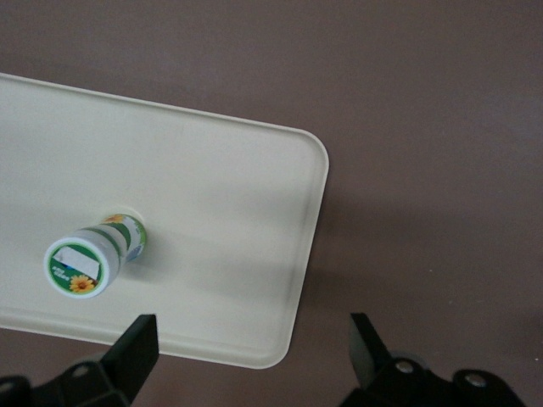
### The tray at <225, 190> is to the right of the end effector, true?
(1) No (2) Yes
1

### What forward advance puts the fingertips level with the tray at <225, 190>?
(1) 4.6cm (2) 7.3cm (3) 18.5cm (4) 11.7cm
3

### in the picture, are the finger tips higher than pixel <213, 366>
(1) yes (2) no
1

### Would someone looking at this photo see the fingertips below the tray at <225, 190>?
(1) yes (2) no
1

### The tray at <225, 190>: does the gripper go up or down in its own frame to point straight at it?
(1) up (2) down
1

